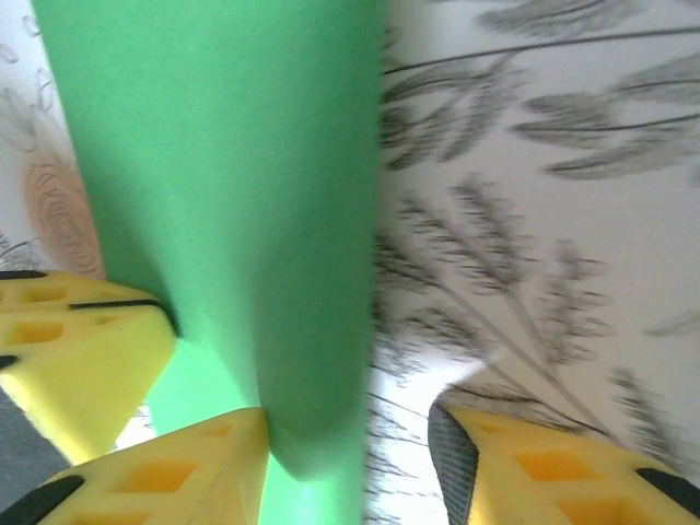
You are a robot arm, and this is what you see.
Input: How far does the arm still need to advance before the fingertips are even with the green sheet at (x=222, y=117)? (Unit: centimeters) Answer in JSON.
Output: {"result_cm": 1.9}
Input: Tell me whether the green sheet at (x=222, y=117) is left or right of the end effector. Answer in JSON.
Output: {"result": "left"}
